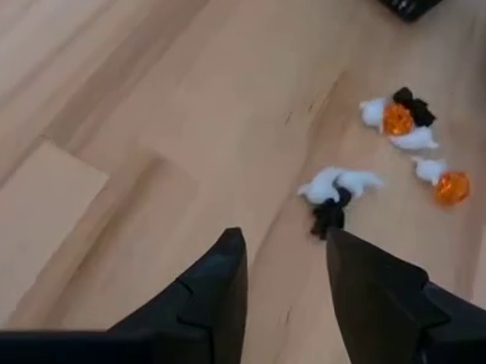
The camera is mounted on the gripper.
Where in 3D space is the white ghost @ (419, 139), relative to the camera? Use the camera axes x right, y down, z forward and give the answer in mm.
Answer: [117, -30, 291]
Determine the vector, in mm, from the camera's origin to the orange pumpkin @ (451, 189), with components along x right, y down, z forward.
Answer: [135, 6, 279]
